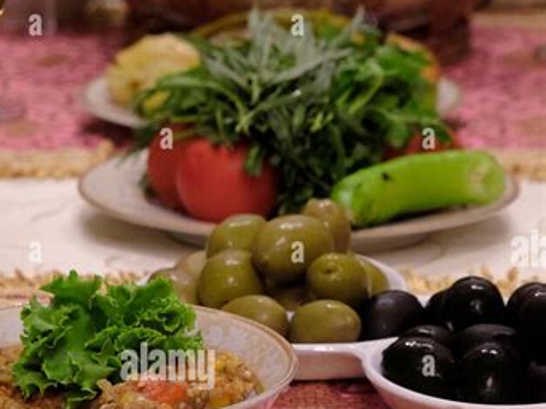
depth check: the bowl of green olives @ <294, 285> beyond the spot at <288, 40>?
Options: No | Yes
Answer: No
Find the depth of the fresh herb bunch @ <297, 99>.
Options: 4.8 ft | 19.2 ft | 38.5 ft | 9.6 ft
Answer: 4.8 ft
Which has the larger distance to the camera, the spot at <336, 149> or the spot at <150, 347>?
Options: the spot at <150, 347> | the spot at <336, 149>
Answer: the spot at <336, 149>
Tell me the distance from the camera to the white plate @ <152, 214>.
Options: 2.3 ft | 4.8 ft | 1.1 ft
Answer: 4.8 ft
